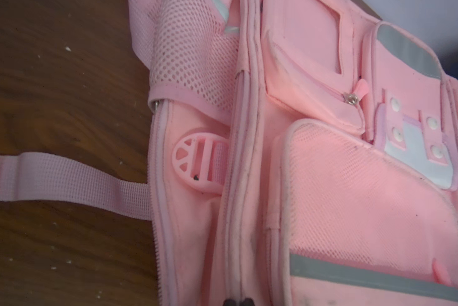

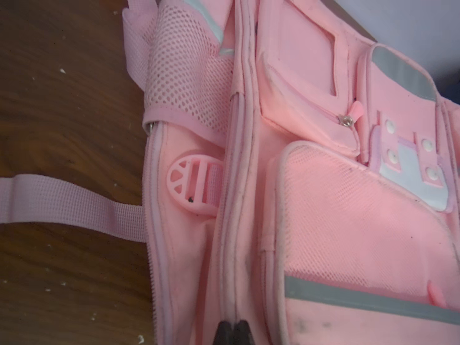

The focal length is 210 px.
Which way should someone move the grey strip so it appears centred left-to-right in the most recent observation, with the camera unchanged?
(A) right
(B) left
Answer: B
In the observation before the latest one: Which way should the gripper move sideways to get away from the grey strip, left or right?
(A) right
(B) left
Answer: B
